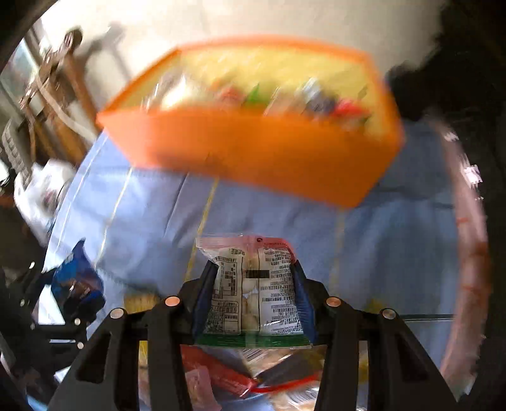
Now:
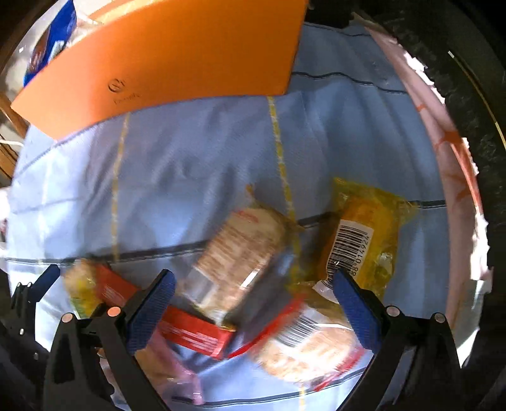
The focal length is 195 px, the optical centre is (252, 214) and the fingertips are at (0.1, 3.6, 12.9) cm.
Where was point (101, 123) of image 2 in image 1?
[188, 176]
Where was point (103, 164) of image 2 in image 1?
[186, 221]
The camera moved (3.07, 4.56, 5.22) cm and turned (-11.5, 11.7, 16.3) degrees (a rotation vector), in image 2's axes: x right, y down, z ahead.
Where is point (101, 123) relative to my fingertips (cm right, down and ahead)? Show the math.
Same point in image 1: (188, 176)
Lens distortion: too large to triangulate
Estimated depth ≈ 16.0 cm
Right of the camera ≈ -17.8 cm
Down from the camera ≈ -10.7 cm
Offset = (right, down, depth) − fingertips = (-17.8, -10.7, 16.0) − (0.1, 3.6, 12.9) = (-17.9, -14.3, 3.1) cm
Between the fingers? no
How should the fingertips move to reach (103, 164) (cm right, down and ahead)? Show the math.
Same point in image 1: (186, 221)
Lens distortion: too large to triangulate
Estimated depth ≈ 15.6 cm
Right of the camera ≈ -15.7 cm
Down from the camera ≈ -5.2 cm
Offset = (right, down, depth) − fingertips = (-15.7, -5.2, 15.6) − (0.1, 3.6, 12.9) = (-15.8, -8.8, 2.7) cm
Between the fingers? no
